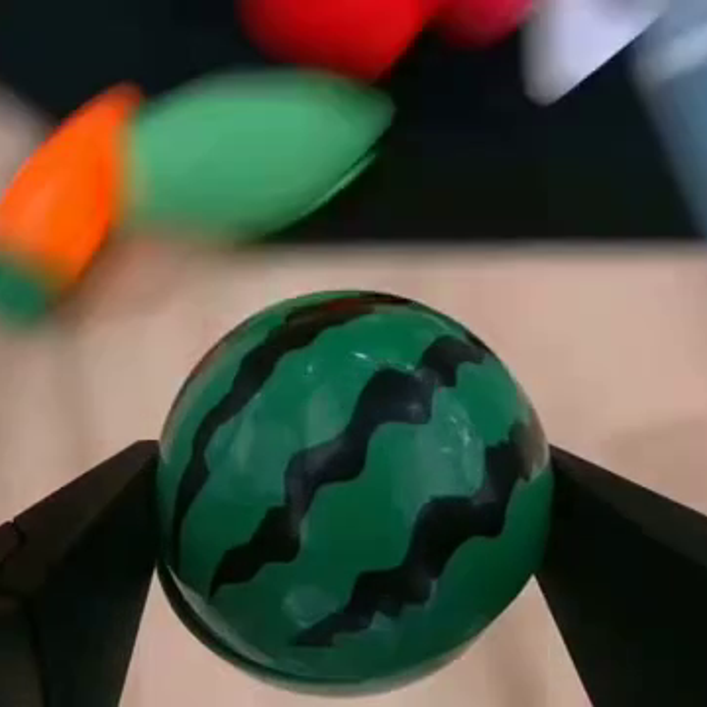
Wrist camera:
Q1. whats the distance gripper tips -> the dark-green striped ball seen at (352, 488)
Answer in a sentence.
A1. Distance from the claw tips to the dark-green striped ball seen at (352, 488) is estimated at 0.031 metres.

